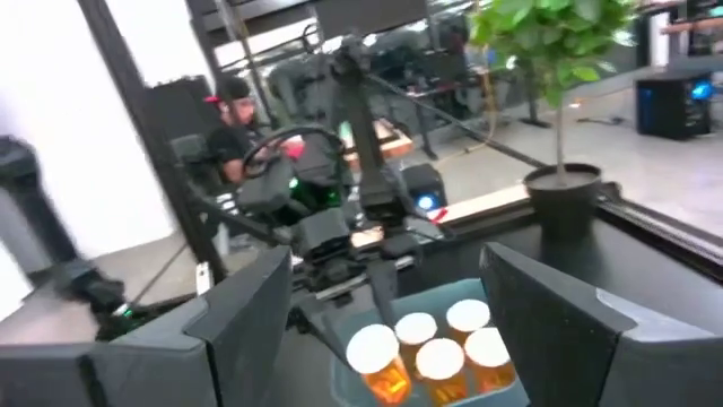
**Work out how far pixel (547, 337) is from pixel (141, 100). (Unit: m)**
0.68 m

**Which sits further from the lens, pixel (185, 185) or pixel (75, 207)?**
pixel (75, 207)

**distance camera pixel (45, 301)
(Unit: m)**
3.61 m

